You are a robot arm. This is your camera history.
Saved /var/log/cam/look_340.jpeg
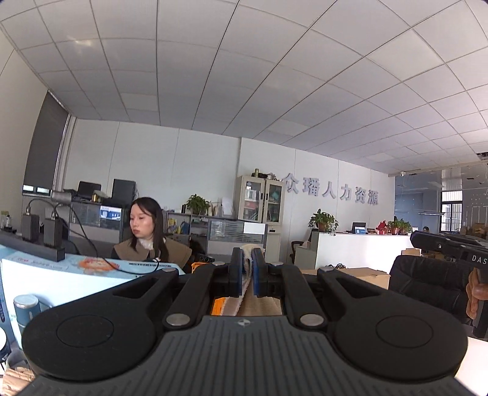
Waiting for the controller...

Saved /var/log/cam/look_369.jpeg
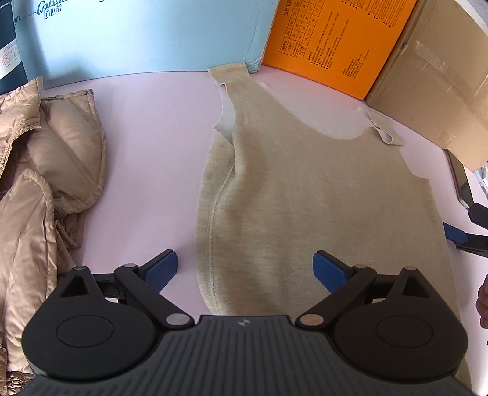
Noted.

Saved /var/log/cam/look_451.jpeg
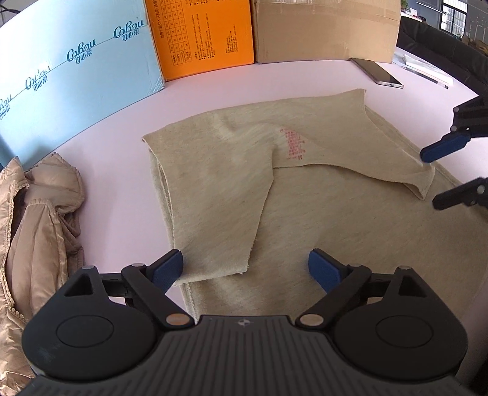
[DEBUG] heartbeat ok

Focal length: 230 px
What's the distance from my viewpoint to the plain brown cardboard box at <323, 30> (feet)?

1.2

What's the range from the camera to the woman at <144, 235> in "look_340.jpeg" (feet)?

3.6

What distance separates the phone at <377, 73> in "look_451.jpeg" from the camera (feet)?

1.2

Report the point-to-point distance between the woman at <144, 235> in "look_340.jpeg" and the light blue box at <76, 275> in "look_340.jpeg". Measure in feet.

2.5

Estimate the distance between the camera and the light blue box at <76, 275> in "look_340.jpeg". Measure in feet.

1.2

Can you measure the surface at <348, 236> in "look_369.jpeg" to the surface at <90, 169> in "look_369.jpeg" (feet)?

0.8

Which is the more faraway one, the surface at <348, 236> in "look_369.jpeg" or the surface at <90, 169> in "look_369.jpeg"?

surface at <348, 236> in "look_369.jpeg"

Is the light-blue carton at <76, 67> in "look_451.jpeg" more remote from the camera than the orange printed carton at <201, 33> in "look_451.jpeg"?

Nope.

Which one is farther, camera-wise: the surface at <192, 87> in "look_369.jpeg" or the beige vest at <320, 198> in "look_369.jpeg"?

surface at <192, 87> in "look_369.jpeg"

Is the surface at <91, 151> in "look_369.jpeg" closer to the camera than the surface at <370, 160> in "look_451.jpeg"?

Yep.

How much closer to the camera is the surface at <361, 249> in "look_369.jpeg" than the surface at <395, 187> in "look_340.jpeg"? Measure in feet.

17.2

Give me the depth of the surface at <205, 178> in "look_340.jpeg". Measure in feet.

13.6

